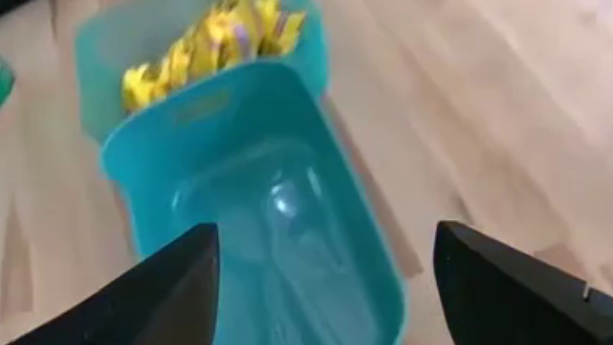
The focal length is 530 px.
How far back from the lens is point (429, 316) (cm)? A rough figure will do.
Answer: ~32 centimetres
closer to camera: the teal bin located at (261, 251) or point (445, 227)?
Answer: point (445, 227)
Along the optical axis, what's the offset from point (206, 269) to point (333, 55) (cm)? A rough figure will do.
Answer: ~34 centimetres
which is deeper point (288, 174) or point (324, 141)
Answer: point (288, 174)
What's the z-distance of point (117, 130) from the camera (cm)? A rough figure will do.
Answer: ~34 centimetres
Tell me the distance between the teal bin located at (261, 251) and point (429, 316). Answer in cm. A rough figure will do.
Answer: ~12 centimetres
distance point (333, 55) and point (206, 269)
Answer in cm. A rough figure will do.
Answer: ~36 centimetres
